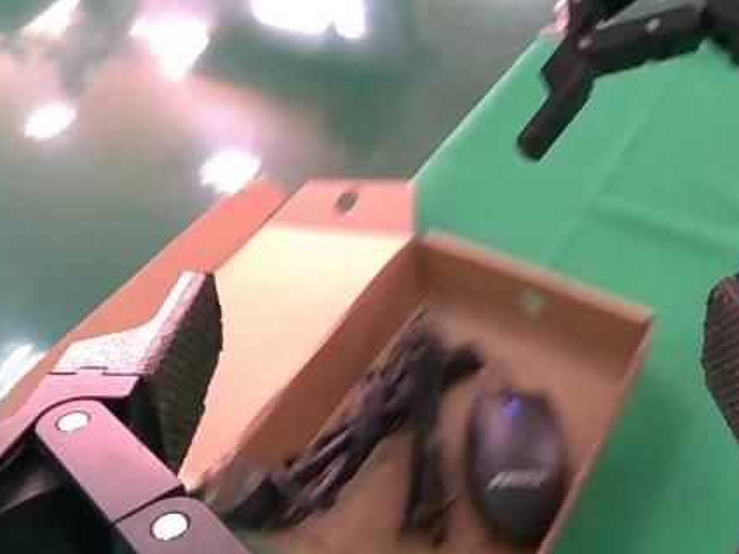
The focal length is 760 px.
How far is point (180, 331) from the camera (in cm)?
13.5
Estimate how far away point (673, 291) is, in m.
0.572
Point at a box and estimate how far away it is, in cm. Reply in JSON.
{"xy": [330, 276], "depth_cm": 60.2}
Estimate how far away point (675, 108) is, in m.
0.729
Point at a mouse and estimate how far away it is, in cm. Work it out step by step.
Position in the image: (515, 436)
Opposite edges: (517, 391), (517, 544)
Apparent size = 544 - 391 = 153 px
True size: about 9.0 cm
Distance = focal length * true size / apparent size = 760 * 9.0 / 153 = 44.7 cm
